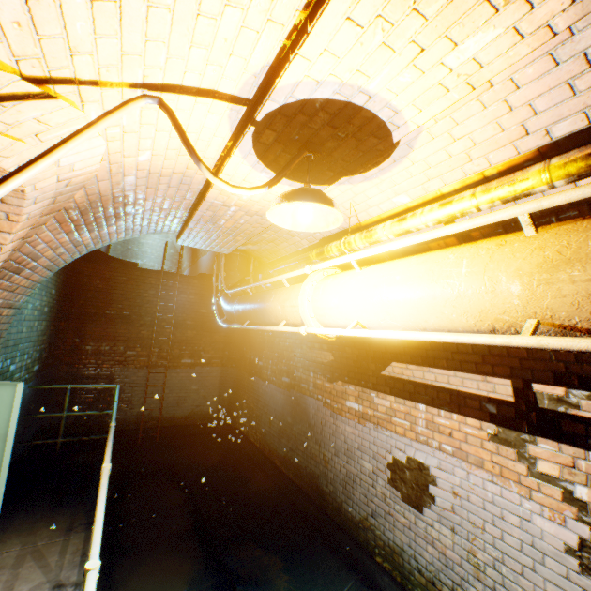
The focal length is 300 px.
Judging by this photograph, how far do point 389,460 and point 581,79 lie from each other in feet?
12.9

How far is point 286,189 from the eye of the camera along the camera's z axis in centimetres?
259

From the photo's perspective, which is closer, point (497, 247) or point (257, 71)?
point (497, 247)

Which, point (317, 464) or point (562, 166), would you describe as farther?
point (317, 464)

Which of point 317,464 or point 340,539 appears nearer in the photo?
point 340,539

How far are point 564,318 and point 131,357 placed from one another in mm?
8960

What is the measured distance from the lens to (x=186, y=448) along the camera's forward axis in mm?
8007

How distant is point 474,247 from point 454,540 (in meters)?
3.31

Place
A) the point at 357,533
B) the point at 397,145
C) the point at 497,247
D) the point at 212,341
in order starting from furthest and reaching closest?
the point at 212,341 > the point at 357,533 > the point at 397,145 > the point at 497,247

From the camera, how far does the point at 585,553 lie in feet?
7.27

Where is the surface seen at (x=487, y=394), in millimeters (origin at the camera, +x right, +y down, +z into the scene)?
(1842, 952, 2874)

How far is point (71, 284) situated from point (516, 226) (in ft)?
28.4

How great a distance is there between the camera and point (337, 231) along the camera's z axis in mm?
3298

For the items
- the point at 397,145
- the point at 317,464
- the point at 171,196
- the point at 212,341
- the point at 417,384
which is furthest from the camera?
the point at 212,341

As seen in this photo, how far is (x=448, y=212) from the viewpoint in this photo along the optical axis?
1802mm

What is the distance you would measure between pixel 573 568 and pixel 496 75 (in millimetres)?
3401

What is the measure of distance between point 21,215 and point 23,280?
1773 millimetres

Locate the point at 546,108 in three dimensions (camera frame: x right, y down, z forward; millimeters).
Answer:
(1271, -946, 1516)

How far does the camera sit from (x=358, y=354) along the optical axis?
4449 millimetres

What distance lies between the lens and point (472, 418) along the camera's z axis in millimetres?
3003

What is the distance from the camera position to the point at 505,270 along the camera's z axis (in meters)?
1.18

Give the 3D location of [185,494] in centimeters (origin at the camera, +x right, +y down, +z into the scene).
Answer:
(-231, 419, 631)

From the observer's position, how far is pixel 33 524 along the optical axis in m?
3.64
